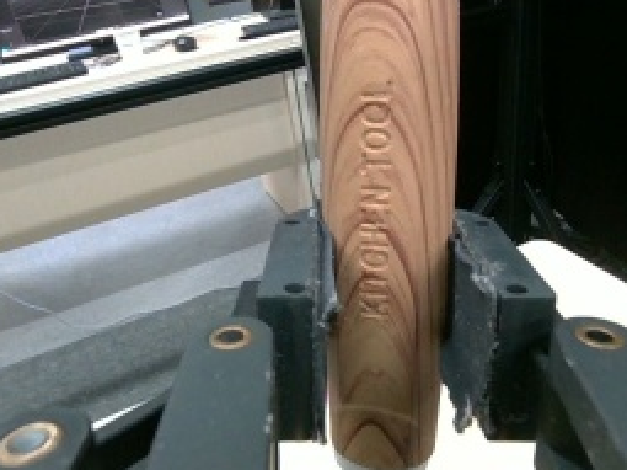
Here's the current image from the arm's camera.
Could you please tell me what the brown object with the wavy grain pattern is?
It appears to be the wood-grained handle of a kitchen tool.

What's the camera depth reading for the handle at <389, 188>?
about 0.09 m

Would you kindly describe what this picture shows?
A dark two-fingered gripper holds a brown, wood-grained handle embossed with the words "KITCHEN TOOL", with a desk and computer equipment in the background.

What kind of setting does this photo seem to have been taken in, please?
An indoor office or lab workspace

